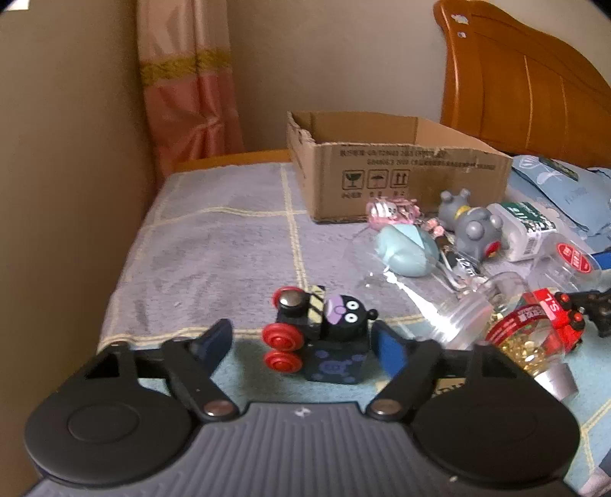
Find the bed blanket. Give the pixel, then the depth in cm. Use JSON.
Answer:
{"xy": [214, 245], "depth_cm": 23.9}

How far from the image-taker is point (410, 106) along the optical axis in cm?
88.2

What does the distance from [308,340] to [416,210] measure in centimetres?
19.1

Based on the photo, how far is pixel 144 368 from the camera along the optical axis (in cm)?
8.2

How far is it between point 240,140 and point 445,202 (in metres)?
0.664

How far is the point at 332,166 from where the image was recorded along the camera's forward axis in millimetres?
238

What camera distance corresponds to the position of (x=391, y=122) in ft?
1.492

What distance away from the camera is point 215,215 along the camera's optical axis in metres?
0.276

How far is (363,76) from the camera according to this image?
818 millimetres

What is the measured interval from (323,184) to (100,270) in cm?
47.0

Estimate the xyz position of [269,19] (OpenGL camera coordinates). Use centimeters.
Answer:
(-10.8, 76.8, -68.1)

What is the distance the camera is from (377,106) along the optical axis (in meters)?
0.887

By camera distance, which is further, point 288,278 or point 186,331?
point 288,278

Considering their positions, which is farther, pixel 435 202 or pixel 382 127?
pixel 382 127

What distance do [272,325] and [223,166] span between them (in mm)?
352

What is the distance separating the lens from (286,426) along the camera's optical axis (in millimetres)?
53

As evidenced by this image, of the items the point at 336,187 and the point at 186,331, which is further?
the point at 336,187

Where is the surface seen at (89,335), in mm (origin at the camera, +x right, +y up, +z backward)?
(-387, -144, -397)
